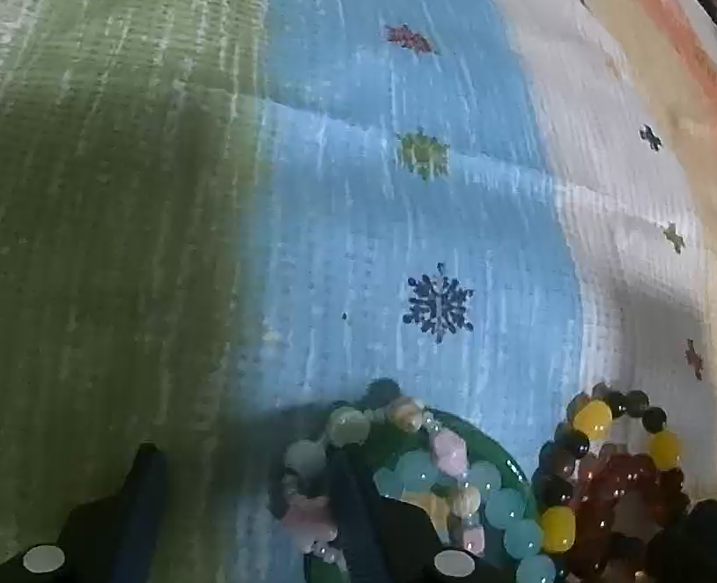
what depth is the point at <129, 190> at
[centimetres] Use a full sentence.
The camera is separated from the point at <129, 190> by 13.3 centimetres.
depth of the point at <456, 529>
[centimetres] Use a full sentence.
The estimated depth of the point at <456, 529> from the camera is 14.0 centimetres.
Which has more distance from the camera: the point at <447, 322> or the point at <417, 496>? Use a full sentence.
Comparing the point at <447, 322> and the point at <417, 496>, the more distant object is the point at <447, 322>.
